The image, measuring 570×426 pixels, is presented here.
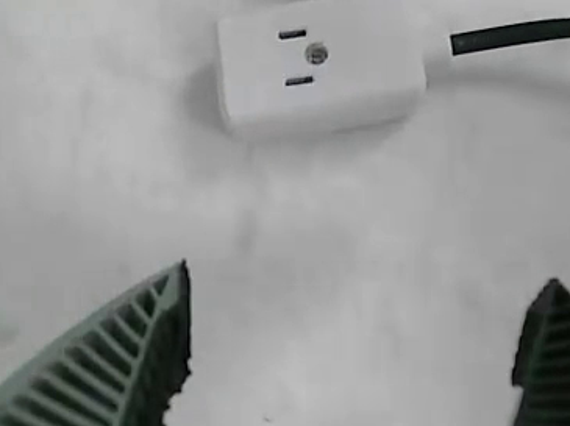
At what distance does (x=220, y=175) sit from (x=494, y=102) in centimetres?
6.4

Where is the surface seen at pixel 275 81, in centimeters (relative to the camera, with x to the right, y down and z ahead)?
(-0.2, -2.9, 15.9)

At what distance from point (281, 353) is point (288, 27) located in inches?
2.89

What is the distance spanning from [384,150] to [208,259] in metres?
0.048

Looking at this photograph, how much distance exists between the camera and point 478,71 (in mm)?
165

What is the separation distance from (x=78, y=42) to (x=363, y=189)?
0.079 m

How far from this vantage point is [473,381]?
0.526ft

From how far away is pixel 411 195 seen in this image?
16.4 centimetres

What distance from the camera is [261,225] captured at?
0.543ft

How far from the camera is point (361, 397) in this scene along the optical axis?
16.1 cm

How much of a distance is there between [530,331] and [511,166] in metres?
0.061

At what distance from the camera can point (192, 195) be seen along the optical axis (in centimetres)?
16.7

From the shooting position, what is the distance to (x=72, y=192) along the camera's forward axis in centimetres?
16.9

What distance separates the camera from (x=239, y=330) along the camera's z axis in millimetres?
164

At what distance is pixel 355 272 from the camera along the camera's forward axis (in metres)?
0.163

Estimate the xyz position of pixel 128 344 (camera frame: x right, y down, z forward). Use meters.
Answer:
(-0.023, 0.019, 0.105)

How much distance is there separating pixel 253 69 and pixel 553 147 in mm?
68

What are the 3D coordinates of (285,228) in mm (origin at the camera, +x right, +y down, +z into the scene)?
(0, 4, 165)
